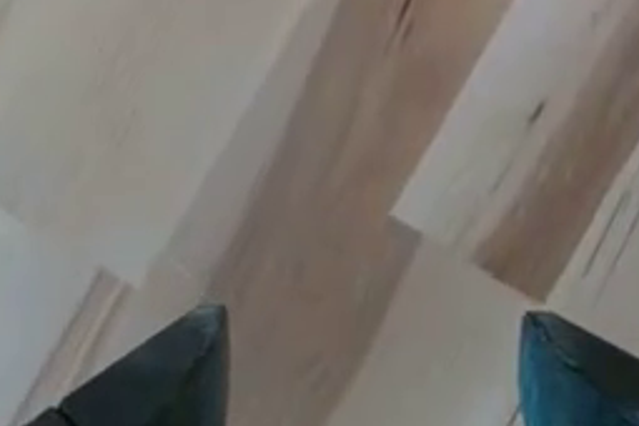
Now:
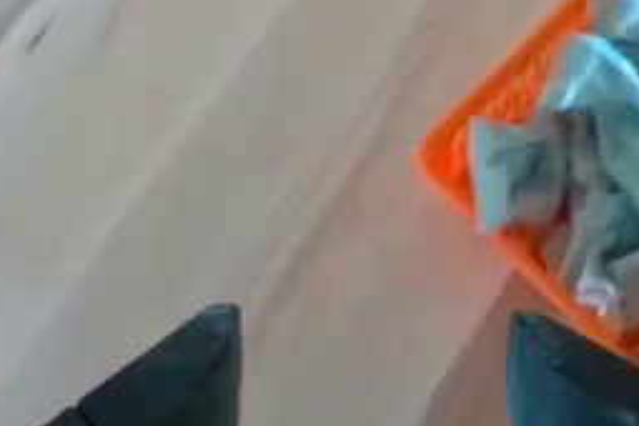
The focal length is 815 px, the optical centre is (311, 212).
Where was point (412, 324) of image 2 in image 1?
out of view
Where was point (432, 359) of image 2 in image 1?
out of view
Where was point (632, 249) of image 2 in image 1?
out of view
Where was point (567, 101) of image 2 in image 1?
out of view
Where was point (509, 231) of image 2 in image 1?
out of view
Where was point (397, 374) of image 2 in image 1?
out of view
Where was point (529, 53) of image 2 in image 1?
out of view
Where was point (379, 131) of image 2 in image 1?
out of view
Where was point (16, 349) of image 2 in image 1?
out of view
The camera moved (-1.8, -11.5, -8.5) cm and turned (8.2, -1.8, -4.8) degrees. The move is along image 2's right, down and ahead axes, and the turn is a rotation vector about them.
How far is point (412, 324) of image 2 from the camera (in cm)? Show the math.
In image 1: out of view, so can't triangulate
Estimated depth ≈ 30.5 cm
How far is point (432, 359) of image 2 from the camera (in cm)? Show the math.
In image 1: out of view, so can't triangulate
Estimated depth ≈ 30.2 cm
